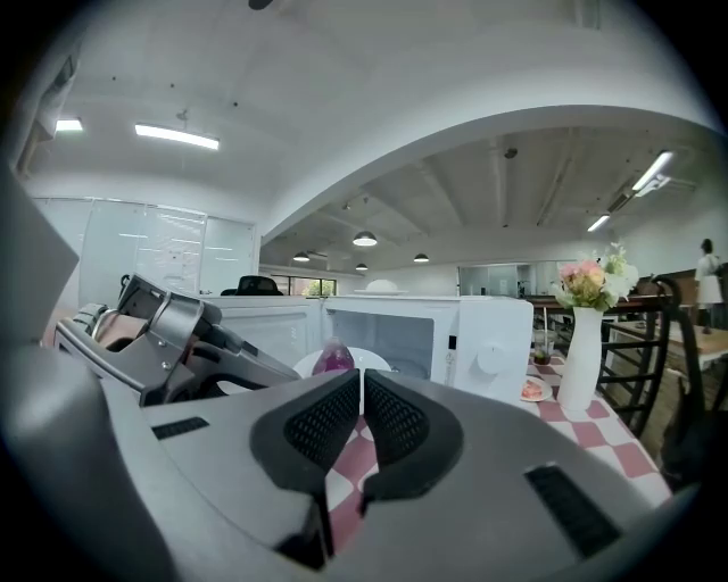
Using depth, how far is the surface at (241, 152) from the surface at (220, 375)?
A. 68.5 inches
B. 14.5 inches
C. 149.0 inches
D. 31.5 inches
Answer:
C
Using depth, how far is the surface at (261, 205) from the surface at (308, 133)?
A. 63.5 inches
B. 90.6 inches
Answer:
A
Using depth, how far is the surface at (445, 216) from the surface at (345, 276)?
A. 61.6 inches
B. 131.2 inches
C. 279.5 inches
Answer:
B
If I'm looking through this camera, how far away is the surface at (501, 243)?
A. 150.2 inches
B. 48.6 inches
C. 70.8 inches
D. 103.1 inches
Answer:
A
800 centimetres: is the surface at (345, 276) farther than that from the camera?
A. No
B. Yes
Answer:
A
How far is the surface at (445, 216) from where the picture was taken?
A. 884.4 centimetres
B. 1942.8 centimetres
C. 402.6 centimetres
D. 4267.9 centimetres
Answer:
C
